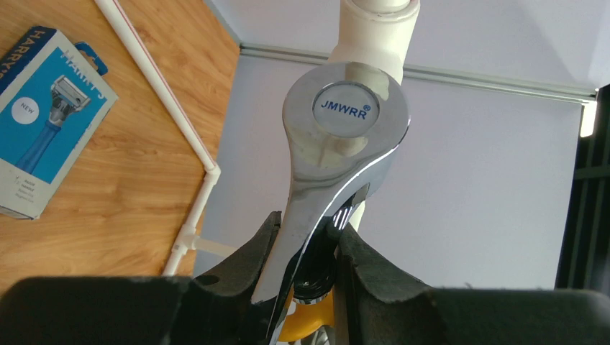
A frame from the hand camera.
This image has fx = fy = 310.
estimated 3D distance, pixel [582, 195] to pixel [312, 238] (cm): 274.4
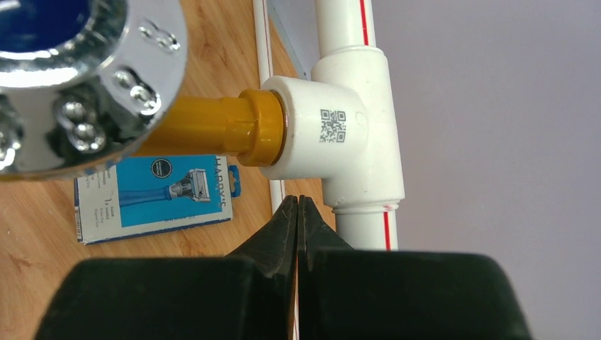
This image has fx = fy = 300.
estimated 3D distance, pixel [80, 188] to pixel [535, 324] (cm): 74.9
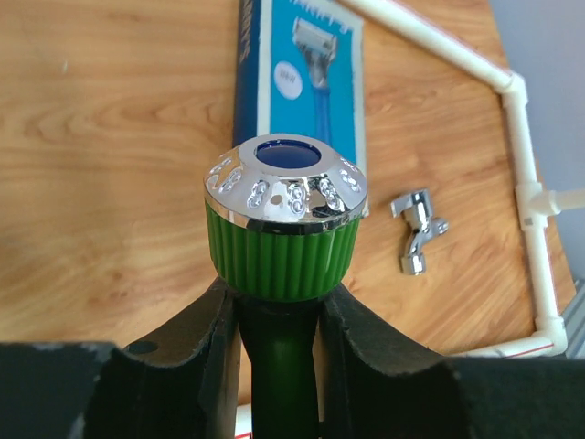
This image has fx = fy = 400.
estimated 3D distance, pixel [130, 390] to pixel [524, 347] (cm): 54.6
